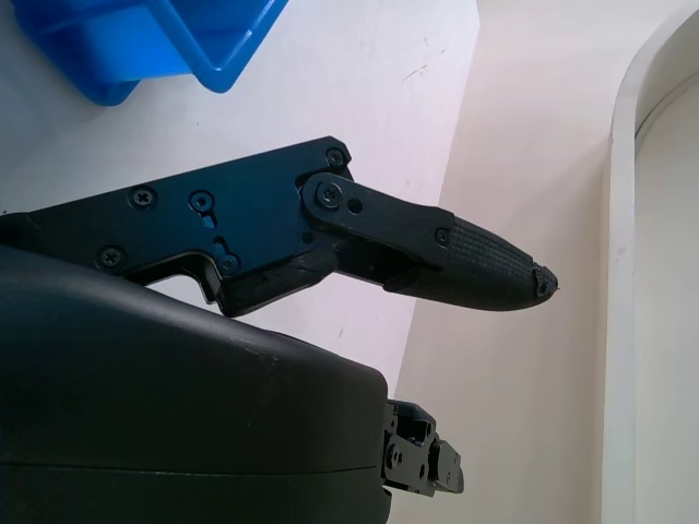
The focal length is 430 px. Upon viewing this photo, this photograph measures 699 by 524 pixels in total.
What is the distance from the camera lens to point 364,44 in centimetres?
46.5

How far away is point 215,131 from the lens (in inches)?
10.62

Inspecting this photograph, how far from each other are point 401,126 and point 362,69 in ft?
0.457

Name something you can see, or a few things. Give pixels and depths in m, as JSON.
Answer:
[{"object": "tray", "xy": [143, 43], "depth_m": 0.155}]

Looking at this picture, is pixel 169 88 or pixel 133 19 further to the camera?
pixel 169 88

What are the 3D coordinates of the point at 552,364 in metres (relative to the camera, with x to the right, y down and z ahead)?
(0.401, 0.209, 0.885)

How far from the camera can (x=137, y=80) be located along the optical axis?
182 mm

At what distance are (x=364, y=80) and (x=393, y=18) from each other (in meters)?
0.132

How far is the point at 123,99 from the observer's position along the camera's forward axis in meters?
0.199

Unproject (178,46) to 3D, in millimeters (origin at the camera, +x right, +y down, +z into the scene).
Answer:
(-62, -74, 146)

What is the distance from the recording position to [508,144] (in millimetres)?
1141

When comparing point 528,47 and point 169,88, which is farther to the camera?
point 528,47

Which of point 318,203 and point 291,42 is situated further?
point 291,42

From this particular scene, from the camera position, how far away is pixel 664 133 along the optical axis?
1.039 metres

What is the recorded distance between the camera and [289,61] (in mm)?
342

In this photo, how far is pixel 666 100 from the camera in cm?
106.4

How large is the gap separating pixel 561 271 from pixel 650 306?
0.599ft

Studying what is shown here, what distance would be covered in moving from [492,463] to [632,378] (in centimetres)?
31.2
